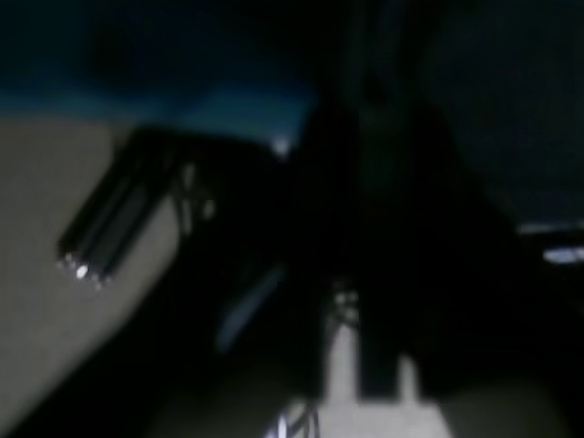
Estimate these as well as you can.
the surface at <20, 257> distance to camera: 88.1 cm
depth reading for the surface at <70, 265>: 90.0 cm
far object the surface at <69, 317> vs the surface at <10, 57>: the surface at <69, 317>
the surface at <80, 3> distance from viewpoint: 14.0 cm
camera depth of the surface at <8, 381>: 88.9 cm
